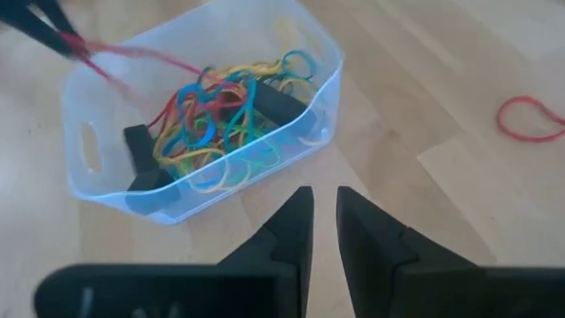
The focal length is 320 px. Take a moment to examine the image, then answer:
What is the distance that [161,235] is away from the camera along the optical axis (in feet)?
0.855

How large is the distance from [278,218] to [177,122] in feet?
0.788

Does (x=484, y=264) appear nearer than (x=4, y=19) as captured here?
No

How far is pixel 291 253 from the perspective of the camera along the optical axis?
2.46 inches

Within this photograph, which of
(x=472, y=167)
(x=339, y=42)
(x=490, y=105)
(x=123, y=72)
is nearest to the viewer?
(x=472, y=167)

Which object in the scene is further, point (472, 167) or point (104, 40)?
point (104, 40)

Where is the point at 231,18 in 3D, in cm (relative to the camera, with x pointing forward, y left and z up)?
(28.3, 4.6, 12.6)

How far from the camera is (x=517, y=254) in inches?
7.83

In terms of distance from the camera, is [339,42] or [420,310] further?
[339,42]

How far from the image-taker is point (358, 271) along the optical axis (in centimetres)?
8.0

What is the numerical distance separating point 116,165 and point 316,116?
17.6 centimetres

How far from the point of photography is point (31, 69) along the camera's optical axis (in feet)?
1.398

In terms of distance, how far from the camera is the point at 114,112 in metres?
0.298

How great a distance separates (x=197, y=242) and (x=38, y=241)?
15.1cm

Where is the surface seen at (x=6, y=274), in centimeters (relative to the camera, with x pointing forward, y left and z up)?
(27.3, 23.2, -9.7)

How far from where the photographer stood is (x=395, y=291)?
5.9 centimetres

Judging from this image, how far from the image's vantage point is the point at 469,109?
259 millimetres

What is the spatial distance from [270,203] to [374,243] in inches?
7.44

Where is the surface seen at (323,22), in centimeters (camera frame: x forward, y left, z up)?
(35.4, -4.7, 15.3)

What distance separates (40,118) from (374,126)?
37.2 centimetres

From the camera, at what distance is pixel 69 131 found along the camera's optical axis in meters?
0.232

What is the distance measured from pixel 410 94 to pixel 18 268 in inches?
14.58

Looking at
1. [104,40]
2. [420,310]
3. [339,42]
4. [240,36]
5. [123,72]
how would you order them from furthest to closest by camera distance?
[104,40], [339,42], [240,36], [123,72], [420,310]
